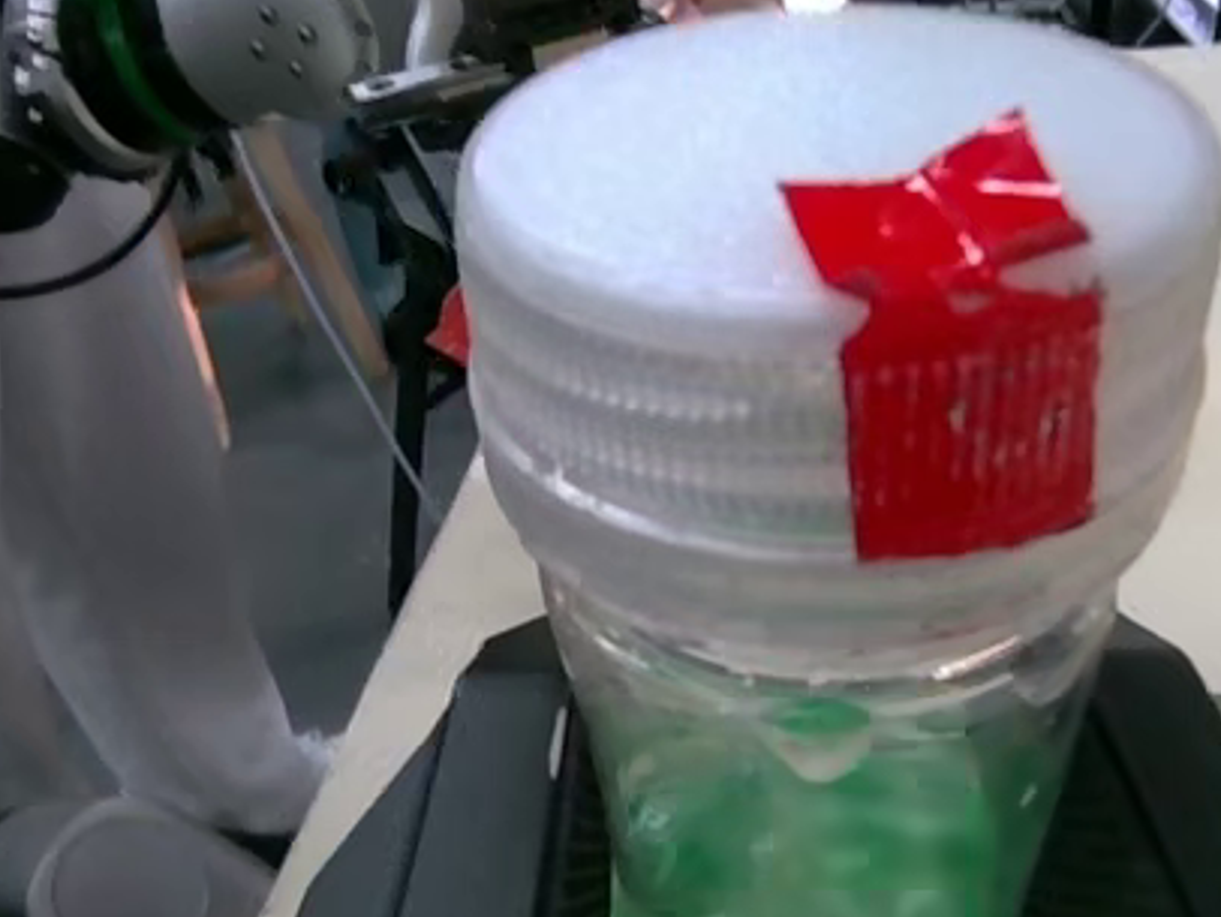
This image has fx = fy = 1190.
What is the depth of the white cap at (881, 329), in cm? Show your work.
Physical size: about 3.6 cm
Opposite edges: (473, 329), (1201, 329)
Size in pixels = 1201 - 473 = 728 px
Distance = focal length * physical size / size in pixels = 1190 * 3.6 / 728 = 5.9 cm
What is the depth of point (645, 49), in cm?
7.1
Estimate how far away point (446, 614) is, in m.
0.317
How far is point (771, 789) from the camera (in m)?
0.066
